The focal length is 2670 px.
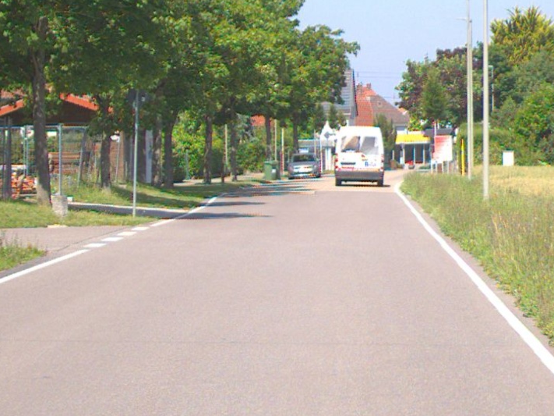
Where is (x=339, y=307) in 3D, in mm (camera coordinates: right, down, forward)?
(613, 966, 26109)

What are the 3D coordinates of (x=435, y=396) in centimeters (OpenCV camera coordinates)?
(99, 117, 1666)

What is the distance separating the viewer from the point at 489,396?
16714mm

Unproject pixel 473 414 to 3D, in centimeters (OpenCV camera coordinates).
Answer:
(115, 120, 1560)

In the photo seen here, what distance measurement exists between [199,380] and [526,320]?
6762 mm

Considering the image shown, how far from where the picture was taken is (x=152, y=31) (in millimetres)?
58882

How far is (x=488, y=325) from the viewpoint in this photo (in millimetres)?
23506

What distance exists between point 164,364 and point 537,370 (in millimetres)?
2719

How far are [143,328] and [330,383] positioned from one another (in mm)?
5572

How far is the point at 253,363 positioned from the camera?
63.6 feet

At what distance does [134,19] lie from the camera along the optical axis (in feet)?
196

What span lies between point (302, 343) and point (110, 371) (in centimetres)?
285

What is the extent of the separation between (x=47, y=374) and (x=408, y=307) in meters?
8.13

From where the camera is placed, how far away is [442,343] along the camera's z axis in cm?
2106

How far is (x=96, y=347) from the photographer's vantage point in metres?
20.8

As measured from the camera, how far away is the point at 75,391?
1723 centimetres

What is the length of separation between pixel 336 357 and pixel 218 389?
2.76m

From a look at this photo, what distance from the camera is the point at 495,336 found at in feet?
72.2
